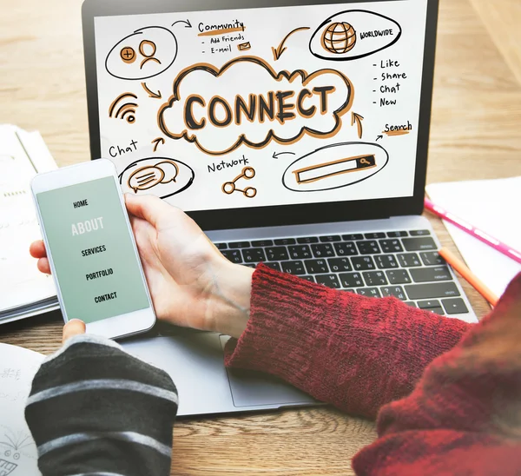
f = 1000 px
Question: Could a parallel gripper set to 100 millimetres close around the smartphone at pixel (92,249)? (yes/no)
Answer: Yes

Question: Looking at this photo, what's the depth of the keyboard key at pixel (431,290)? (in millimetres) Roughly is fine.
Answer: 780 millimetres

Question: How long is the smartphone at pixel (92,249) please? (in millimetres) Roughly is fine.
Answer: 132 millimetres

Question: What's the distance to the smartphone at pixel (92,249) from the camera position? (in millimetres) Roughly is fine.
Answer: 741 millimetres

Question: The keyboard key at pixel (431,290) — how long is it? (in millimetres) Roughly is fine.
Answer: 40 millimetres

